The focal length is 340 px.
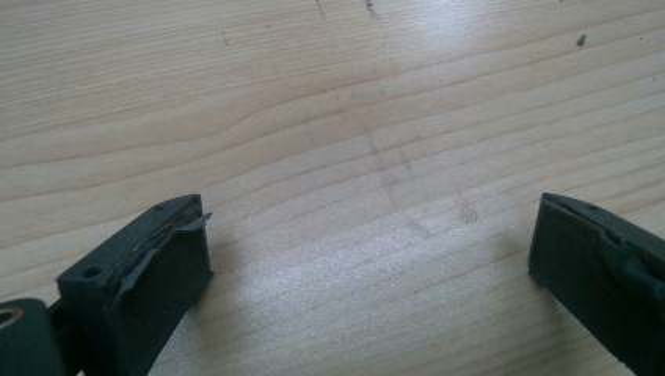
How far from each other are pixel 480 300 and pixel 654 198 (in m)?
0.071

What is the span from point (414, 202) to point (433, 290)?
28 millimetres

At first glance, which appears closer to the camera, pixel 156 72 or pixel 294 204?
pixel 294 204

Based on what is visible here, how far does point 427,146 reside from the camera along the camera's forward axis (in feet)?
0.395

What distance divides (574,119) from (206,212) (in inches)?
5.36

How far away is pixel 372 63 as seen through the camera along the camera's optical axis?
13.6 cm

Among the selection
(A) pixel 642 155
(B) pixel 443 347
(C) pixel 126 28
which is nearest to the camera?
(B) pixel 443 347

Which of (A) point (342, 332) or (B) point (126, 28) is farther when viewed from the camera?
(B) point (126, 28)

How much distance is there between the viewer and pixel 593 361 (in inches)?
3.63

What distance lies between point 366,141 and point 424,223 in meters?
0.035

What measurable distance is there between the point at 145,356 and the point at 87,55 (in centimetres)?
13.0

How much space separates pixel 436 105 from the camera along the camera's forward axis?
128 millimetres

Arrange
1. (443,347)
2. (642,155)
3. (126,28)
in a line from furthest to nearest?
(126,28) → (642,155) → (443,347)

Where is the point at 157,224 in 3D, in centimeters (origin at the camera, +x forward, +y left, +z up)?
(7.2, 3.7, -0.8)

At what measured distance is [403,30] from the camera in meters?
0.143

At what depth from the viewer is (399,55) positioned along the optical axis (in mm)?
138

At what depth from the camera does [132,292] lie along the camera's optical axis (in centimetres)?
6.0

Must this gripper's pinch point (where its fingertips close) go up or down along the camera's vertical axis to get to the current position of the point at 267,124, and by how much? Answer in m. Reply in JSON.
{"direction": "up", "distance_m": 0.030}

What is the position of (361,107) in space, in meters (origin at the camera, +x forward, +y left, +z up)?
(0.127, -0.011, 0.030)

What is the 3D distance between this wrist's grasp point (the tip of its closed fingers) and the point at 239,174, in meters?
0.044

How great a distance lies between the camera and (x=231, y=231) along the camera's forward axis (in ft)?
0.354

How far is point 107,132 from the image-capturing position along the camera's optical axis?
123 millimetres

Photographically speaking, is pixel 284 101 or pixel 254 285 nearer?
pixel 254 285

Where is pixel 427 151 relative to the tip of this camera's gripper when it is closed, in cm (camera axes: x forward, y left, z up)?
(0.7, -2.3, 1.9)

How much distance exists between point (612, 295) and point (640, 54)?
0.420 feet

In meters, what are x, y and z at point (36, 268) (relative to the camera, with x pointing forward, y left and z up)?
(0.103, 0.090, -0.025)

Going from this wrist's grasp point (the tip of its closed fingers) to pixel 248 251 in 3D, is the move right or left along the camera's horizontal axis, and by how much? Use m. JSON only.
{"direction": "left", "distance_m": 0.036}
